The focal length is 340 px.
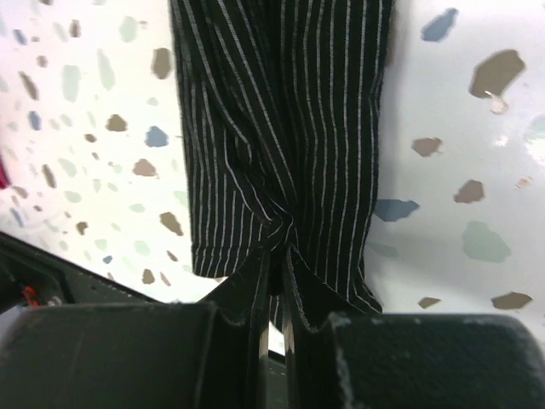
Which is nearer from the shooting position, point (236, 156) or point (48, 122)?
point (236, 156)

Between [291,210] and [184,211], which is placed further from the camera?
[184,211]

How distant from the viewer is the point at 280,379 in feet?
0.763

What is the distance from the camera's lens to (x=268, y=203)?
0.153 meters

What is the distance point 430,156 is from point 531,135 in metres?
0.032

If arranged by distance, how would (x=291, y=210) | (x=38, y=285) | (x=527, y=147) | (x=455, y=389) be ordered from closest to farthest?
(x=455, y=389)
(x=527, y=147)
(x=291, y=210)
(x=38, y=285)

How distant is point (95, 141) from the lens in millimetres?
218

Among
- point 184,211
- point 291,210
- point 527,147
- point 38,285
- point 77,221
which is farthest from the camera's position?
point 38,285

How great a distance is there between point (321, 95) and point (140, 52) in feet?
0.335

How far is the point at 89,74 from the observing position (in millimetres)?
194

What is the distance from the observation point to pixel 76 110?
214 mm

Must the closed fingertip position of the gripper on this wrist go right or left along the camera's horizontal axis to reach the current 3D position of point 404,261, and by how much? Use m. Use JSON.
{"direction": "right", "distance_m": 0.059}

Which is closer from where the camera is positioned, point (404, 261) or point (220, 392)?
point (220, 392)

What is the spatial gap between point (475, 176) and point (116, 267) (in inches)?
10.47

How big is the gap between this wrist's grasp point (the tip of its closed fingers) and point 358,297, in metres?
0.049

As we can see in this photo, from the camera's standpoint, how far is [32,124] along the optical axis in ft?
0.800

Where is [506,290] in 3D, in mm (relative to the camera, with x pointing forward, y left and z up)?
(136, -93, -33)

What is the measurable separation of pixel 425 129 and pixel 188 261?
16.7 centimetres

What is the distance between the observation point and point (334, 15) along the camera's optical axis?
0.388ft

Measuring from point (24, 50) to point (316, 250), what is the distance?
0.224 m

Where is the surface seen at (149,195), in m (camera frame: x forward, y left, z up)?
(0.216, 0.084, 0.009)

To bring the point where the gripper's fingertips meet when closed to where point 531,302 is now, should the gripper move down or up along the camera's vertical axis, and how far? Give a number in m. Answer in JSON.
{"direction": "down", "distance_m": 0.019}

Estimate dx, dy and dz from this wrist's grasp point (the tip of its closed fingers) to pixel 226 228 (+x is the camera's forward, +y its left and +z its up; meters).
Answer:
(0.027, 0.026, 0.008)

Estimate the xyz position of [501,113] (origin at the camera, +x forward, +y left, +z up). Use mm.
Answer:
(112, -75, 32)

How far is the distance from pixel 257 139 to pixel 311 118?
26mm

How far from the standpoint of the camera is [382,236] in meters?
0.152

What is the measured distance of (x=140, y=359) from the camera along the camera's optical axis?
3.1 cm
